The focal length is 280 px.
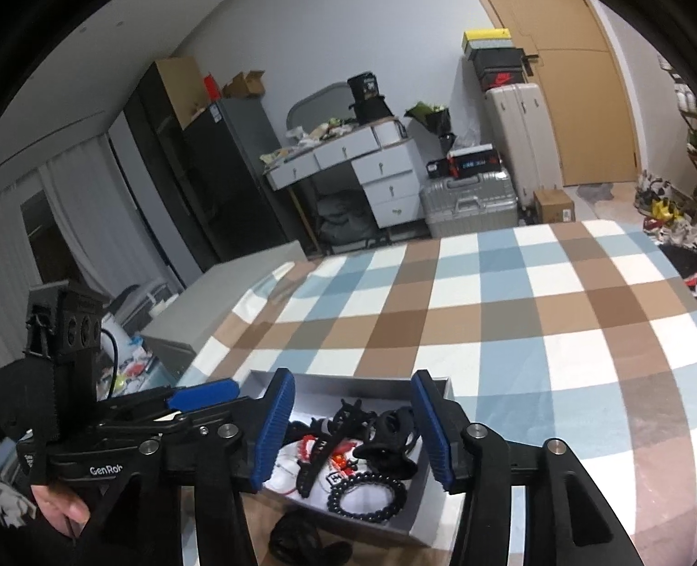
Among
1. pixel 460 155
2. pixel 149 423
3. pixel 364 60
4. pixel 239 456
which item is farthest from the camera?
pixel 364 60

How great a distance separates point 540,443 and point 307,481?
175 millimetres

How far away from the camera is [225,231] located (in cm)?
224.2

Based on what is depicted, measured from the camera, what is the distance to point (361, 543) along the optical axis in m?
0.127

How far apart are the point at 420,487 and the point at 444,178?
1364mm

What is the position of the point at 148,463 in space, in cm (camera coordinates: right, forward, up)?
(-5.7, 5.2, -4.9)

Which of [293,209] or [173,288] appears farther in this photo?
[173,288]

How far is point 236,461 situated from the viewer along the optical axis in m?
0.062

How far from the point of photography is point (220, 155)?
177.7 cm

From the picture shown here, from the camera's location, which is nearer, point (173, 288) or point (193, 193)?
point (193, 193)

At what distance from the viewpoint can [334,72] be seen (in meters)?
1.628

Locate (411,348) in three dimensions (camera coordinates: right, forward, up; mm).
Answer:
(65, 282, -68)

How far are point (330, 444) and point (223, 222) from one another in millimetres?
2329

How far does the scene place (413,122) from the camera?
5.335 feet

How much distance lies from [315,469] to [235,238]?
2.317m

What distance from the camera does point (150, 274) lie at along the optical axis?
2765mm

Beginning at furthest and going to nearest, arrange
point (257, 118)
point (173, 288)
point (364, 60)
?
point (173, 288), point (257, 118), point (364, 60)

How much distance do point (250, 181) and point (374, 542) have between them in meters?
2.060

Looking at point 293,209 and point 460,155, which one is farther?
point 293,209

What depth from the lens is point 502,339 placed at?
238mm

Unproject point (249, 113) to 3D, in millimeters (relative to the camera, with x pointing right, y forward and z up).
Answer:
(-761, 1802, 1327)

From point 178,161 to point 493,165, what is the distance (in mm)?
2452

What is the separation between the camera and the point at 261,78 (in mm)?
1801
